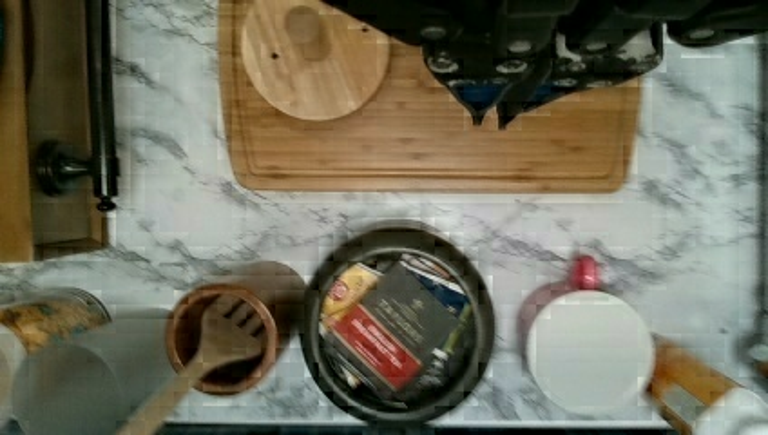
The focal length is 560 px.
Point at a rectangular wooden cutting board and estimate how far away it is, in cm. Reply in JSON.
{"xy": [406, 145], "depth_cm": 56.7}
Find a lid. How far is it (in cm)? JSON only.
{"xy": [591, 341], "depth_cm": 50.7}
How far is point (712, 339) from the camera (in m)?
0.59
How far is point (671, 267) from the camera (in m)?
0.59
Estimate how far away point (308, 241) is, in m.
0.59
